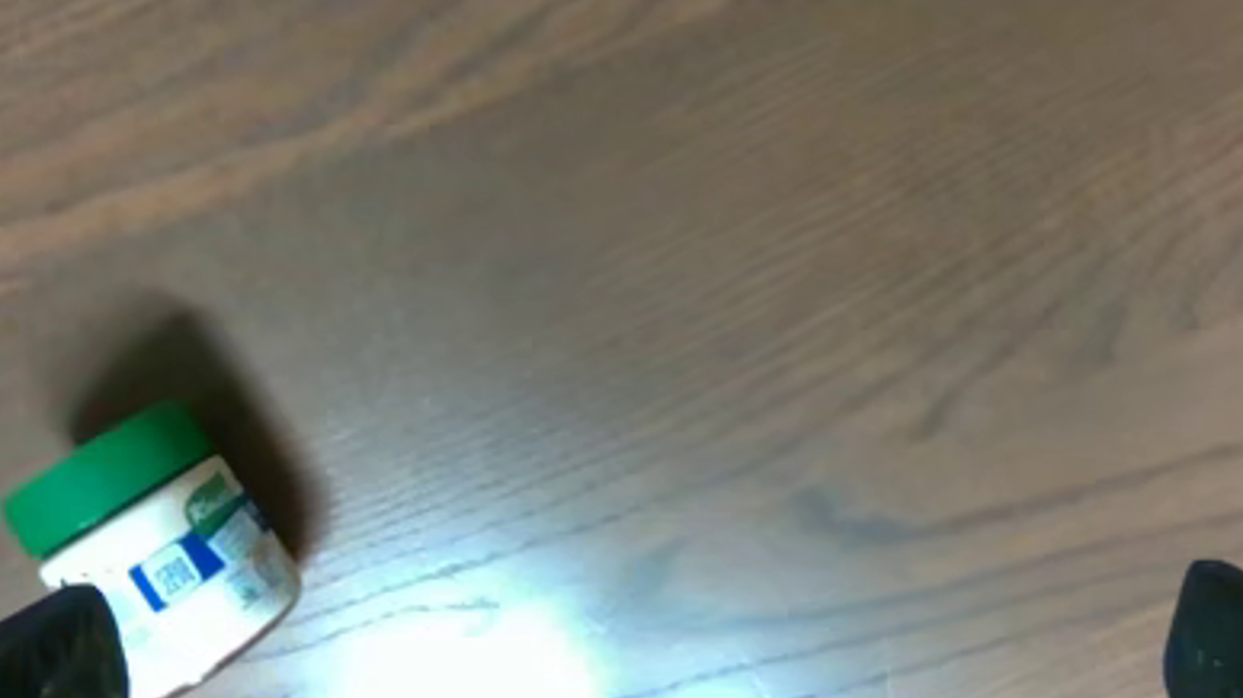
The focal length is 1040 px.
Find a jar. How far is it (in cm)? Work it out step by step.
Location: (139, 520)
Opposite edges: (81, 450), (231, 654)
Apparent size = √((231 − 81)² + (654 − 450)²) = 253 px
True size ≈ 8.1 cm
Depth = focal length × true size / apparent size = 1040 × 8.1 / 253 = 33.3 cm
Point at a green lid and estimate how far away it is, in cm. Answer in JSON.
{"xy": [155, 446], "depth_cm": 34.1}
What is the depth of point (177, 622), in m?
0.318
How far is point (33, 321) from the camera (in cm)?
38.5
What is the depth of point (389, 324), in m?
0.390
